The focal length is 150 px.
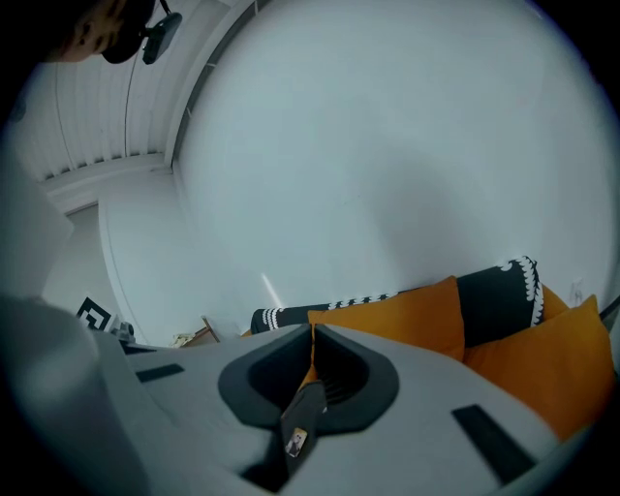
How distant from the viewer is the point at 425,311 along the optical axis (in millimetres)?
304

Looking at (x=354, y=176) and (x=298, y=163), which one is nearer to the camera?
(x=354, y=176)

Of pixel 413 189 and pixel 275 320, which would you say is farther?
pixel 275 320

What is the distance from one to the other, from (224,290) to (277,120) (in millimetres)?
1423

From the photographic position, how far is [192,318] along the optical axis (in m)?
1.140

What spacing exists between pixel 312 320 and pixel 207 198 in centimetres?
118.6

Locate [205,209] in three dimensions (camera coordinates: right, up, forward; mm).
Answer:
(-903, 336, 1064)

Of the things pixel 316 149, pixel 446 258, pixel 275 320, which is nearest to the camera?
pixel 446 258

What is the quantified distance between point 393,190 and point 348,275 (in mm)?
345

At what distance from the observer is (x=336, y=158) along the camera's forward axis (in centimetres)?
45.3

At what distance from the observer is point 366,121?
1.186 ft

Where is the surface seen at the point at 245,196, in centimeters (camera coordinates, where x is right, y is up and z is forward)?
(-37.3, 29.7, 75.1)

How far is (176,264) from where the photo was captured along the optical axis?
119.1 centimetres

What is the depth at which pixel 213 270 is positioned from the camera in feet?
4.253

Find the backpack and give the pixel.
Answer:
(298, 425)

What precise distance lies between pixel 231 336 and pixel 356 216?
170.5cm

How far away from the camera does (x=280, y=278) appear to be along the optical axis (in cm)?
78.3

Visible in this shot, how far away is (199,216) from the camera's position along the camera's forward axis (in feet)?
3.875
